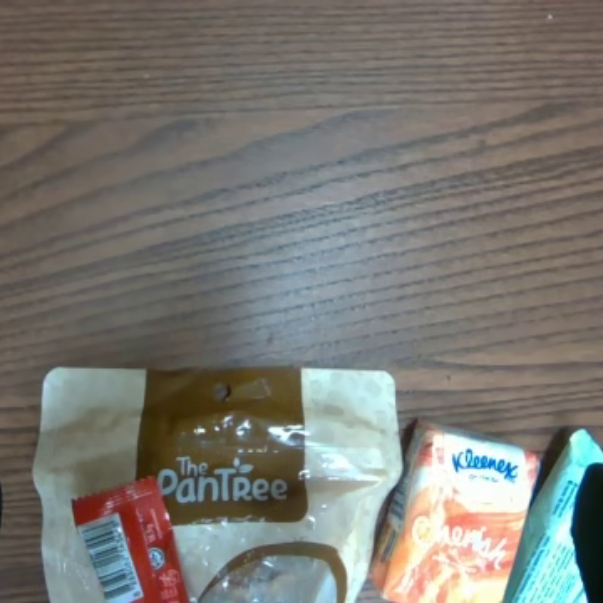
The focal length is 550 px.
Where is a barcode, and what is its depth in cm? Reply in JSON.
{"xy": [113, 561], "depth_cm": 20.5}
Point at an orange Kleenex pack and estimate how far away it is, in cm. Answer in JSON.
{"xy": [454, 520], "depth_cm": 22.4}
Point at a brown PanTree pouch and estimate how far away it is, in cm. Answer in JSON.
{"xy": [220, 453], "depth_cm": 22.6}
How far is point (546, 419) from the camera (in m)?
0.259
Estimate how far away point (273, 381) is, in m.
0.242
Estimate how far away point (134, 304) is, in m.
0.244
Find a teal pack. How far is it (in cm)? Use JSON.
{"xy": [560, 528], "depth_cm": 9.2}
